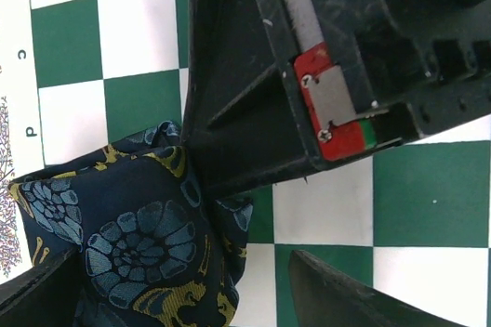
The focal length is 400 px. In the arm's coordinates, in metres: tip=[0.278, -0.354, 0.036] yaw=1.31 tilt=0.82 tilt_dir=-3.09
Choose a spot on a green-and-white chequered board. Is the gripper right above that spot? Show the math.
Green-and-white chequered board: at (438, 187)
Going straight down, the gripper lands at: (185, 258)
Error right in the image ≈ 0.087 m
Error up in the image ≈ 0.027 m
Image right, in the arm's axes = (cos(yaw), sin(yaw)) = (cos(1.31), sin(1.31)) = (0.258, 0.966)
Image up, in the arm's axes = (-sin(yaw), cos(yaw)) = (-0.966, 0.258)
Move = error right × image right + error up × image up = 0.087 × (0.258, 0.966) + 0.027 × (-0.966, 0.258) = (-0.004, 0.091) m
Target = tip + move = (0.278, -0.354) + (-0.004, 0.091) = (0.274, -0.263) m
Length of the move = √((-0.004)² + 0.091²) = 0.091 m
Lined up (within 0.02 m)? 0.091 ≥ 0.02, so no
